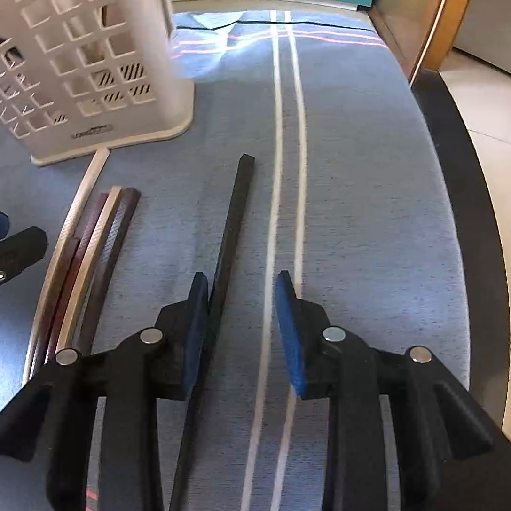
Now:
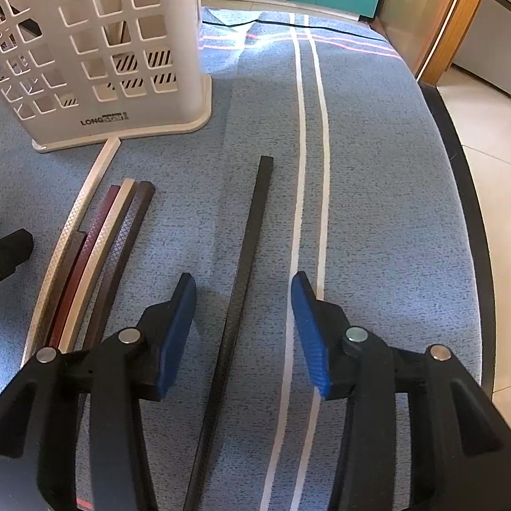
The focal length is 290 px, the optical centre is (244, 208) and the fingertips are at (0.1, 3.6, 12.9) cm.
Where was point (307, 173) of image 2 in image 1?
[284, 169]
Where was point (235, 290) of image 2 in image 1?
[215, 286]
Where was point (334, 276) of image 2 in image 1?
[312, 270]
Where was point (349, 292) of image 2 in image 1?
[327, 285]
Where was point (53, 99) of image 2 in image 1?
[44, 117]
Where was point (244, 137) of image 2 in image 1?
[225, 138]
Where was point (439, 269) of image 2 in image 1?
[422, 260]
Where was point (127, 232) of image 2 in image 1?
[114, 236]
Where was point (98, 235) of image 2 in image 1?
[90, 240]
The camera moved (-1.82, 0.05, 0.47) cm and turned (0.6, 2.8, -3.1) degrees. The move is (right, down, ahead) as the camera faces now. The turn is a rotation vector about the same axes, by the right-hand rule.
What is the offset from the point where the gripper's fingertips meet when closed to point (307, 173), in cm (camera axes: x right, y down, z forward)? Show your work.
Match in image 1: (284, 169)
Lens distortion: small
Corrected for the turn = (284, 169) rotated by (-0.6, -2.8, 3.1) degrees = (272, 174)
Shift in x = 272 − 307 = -35 px
Pixels from centre = 272 − 244 = 28 px
Depth = (focal length × move right − pixels from centre × move ahead) ÷ shift = (290 × (-1.82) − 28 × 0.47) ÷ (-35) = (-527.8 − 13.16) ÷ (-35) = -540.96 ÷ (-35) = 15.5 cm
Right of the camera = (x − centre x) × depth ÷ focal length = (307 − 244) × 15.5 ÷ 290 = 3.4 cm
Down from the camera = (y − centre y) × depth ÷ focal length = (173 − 208) × 15.5 ÷ 290 = -1.9 cm
Offset = (right, down, depth) − fingertips = (3.4, -1.9, 15.5) − (0.1, 3.6, 12.9) = (3.3, -5.5, 2.6) cm
If I closed now, would that point be between the fingertips? no
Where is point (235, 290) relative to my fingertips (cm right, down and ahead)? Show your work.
Match in image 1: (215, 286)
Lens distortion: small
Corrected for the turn = (215, 286) rotated by (-0.6, -2.8, 3.1) degrees = (196, 288)
Shift in x = 196 − 235 = -39 px
Pixels from centre = 196 − 244 = -48 px
Depth = (focal length × move right − pixels from centre × move ahead) ÷ shift = (290 × (-1.82) − (-48) × 0.47) ÷ (-39) = (-527.8 − (-22.56)) ÷ (-39) = -505.24 ÷ (-39) = 13.0 cm
Right of the camera ≈ -0.4 cm
Down from the camera ≈ 3.8 cm
Offset = (right, down, depth) − fingertips = (-0.4, 3.8, 13.0) − (0.1, 3.6, 12.9) = (-0.5, 0.2, 0.1) cm
If I closed now, would that point be between the fingertips? yes
